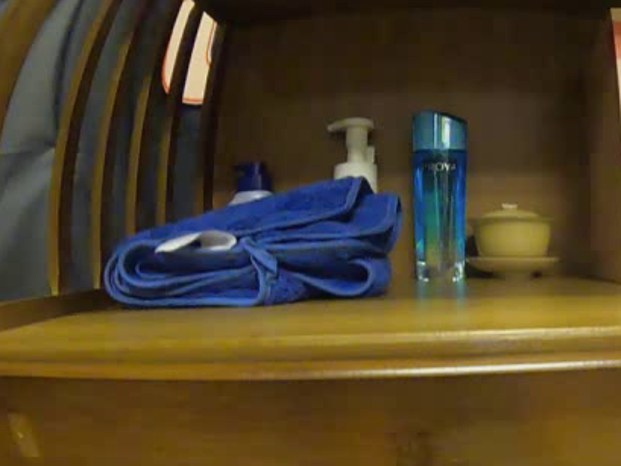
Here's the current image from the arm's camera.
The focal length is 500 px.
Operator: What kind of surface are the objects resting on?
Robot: They are resting on a glossy wooden shelf or ledge.
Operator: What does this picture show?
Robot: A folded blue towel sits on a wooden surface beside a shiny blue bottle and a lidded cream cup on a saucer, with two pump bottles behind the towel.
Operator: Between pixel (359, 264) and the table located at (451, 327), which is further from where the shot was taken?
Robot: pixel (359, 264)
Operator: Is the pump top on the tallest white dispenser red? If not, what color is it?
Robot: White
